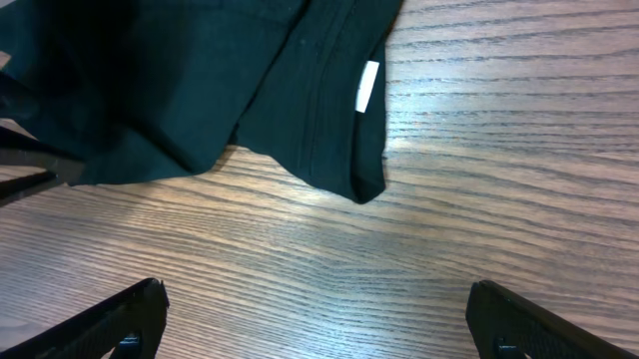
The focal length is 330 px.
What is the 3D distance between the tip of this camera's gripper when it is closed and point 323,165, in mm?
101

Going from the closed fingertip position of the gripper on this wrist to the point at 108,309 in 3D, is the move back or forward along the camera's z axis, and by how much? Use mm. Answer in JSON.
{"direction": "back", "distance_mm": 24}

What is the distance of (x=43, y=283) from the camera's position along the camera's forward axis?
0.25m

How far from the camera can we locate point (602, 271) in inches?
6.23

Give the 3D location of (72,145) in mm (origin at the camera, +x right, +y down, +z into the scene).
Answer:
(-168, -23, 221)

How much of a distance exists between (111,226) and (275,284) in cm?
12.8

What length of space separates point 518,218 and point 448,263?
0.139 feet

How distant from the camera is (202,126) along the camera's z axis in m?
0.20

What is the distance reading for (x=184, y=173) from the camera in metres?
0.21

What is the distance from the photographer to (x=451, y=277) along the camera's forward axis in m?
0.18

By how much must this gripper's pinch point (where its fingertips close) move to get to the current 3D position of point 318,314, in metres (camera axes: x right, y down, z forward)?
(0.001, 0.048, 0.101)

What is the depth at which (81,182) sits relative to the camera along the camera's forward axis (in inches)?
8.90

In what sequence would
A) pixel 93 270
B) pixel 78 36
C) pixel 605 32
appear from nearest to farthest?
pixel 605 32 < pixel 78 36 < pixel 93 270

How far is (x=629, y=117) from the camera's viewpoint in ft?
0.50

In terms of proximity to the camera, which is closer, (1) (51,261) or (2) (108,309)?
(2) (108,309)

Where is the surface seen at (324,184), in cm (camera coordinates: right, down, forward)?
(0.5, 0.4, 18.8)

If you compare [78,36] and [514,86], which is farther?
[78,36]

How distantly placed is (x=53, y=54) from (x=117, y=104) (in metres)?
0.05

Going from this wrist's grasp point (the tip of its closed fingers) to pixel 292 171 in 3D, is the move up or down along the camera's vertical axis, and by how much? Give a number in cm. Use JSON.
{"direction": "up", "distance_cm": 3.9}

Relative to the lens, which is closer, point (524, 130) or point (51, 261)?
point (524, 130)

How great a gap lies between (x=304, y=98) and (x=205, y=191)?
88 mm

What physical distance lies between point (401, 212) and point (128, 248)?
0.19m

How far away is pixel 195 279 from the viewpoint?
8.50 inches

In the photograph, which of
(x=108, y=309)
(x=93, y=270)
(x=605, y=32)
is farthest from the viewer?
(x=93, y=270)

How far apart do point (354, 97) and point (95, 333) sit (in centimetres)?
15.4

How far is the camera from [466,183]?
171mm

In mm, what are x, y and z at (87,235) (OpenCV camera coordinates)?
(-169, 43, 236)
